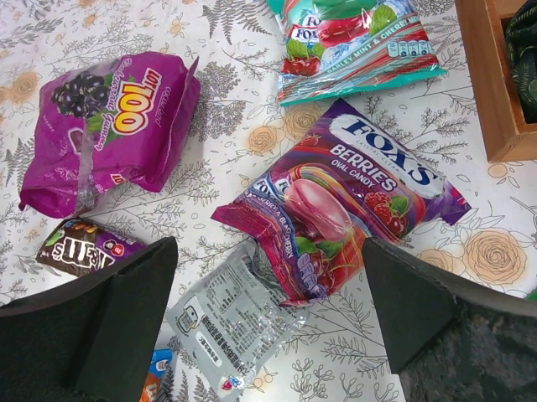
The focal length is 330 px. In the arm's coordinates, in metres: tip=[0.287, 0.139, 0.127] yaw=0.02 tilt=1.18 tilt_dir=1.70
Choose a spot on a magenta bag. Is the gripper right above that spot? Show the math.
Magenta bag: at (116, 116)
Going straight down, the gripper lands at: (302, 264)
Gap right in the picture ≈ -0.139 m
Gap up in the picture ≈ 0.116 m
Picture right, in the arm's axes = (cos(yaw), sin(yaw)) = (cos(0.02), sin(0.02)) = (1.000, 0.020)
Picture up, in the arm's axes = (-sin(yaw), cos(yaw)) = (-0.020, 1.000)
Move = gap right × picture right + gap up × picture up = -0.139 × (1.000, 0.020) + 0.116 × (-0.020, 1.000) = (-0.141, 0.113) m
Target = tip + move = (0.287, 0.139) + (-0.141, 0.113) = (0.146, 0.252) m
Length of the move = √((-0.141)² + 0.113²) = 0.181 m
Lined up (within 0.02 m)? 0.181 ≥ 0.02, so no
